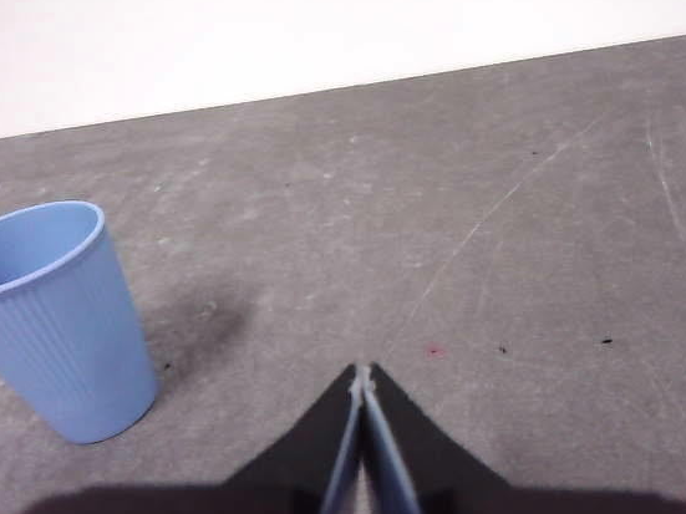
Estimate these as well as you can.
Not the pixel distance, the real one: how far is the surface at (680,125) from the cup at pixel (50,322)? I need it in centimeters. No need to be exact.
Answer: 48cm
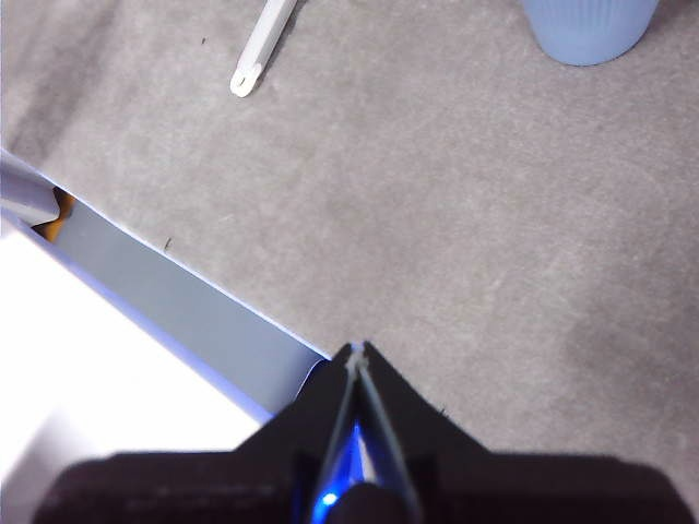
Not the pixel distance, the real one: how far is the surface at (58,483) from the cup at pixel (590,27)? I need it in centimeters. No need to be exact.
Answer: 24cm
